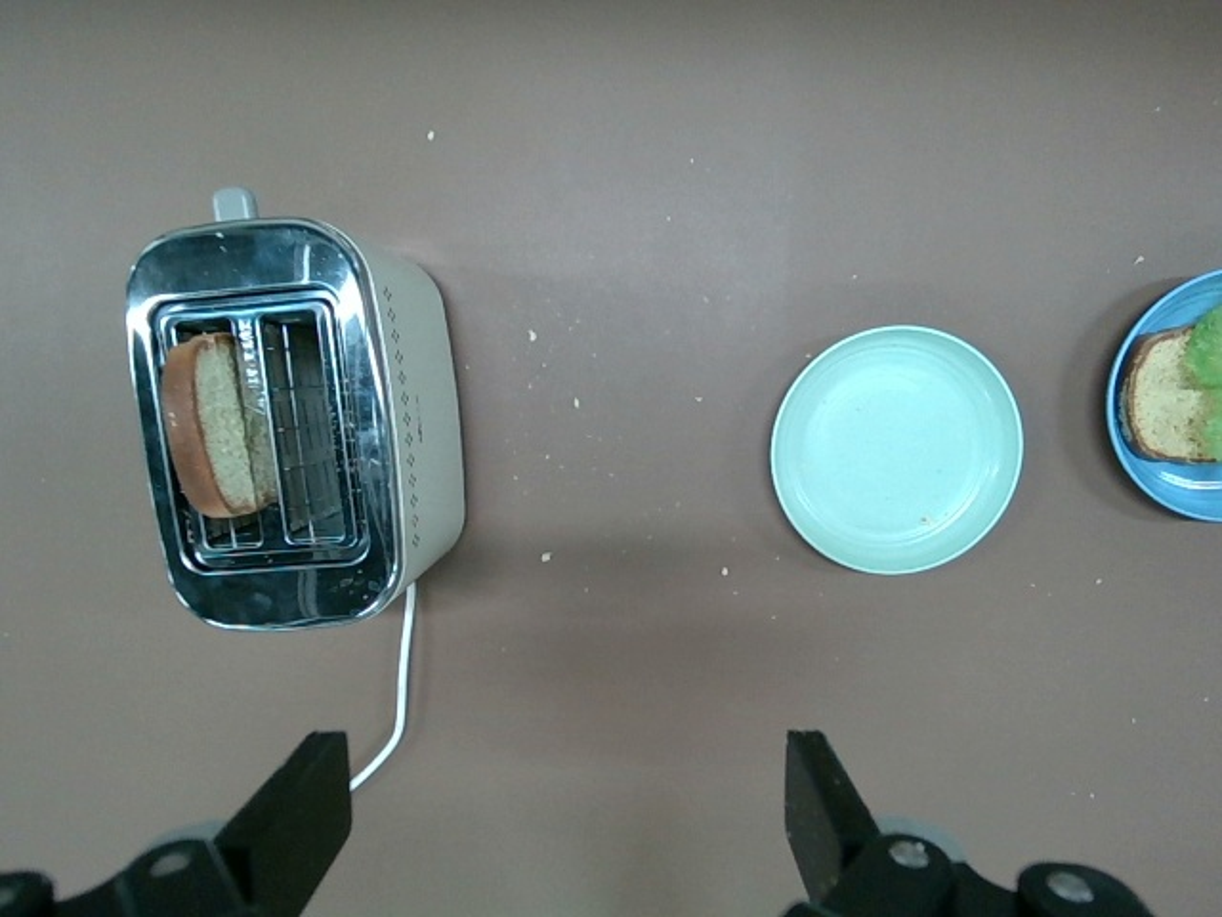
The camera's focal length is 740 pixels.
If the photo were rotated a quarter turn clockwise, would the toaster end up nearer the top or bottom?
Top.
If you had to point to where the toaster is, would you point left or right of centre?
Left.
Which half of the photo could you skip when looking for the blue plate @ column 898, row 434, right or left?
Left.
